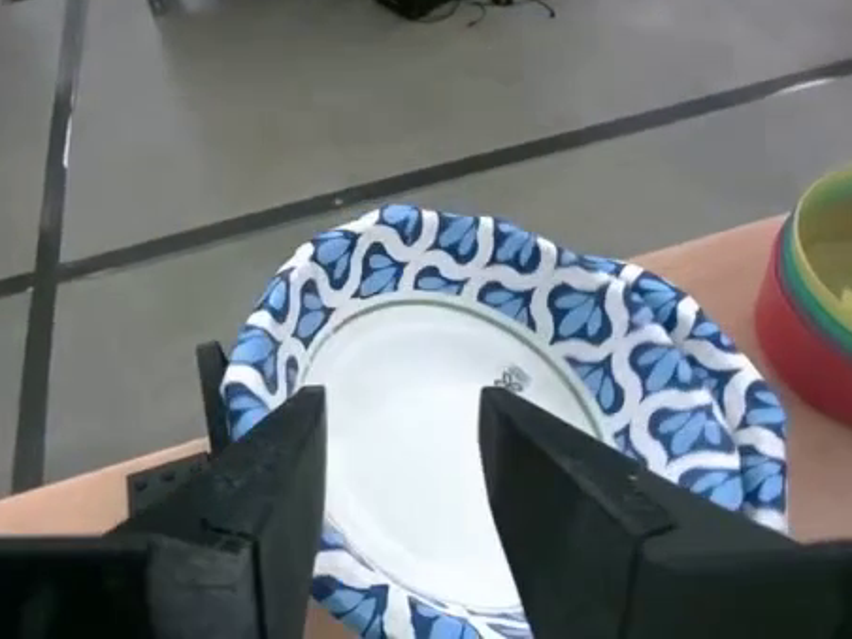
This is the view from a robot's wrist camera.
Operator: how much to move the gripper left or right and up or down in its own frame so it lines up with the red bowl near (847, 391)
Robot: 7.8in right / 2.5in down.
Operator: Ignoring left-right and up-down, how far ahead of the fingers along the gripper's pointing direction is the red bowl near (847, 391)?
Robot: Approx. 5.2in.
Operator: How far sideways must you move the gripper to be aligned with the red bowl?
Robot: 7.8in right.
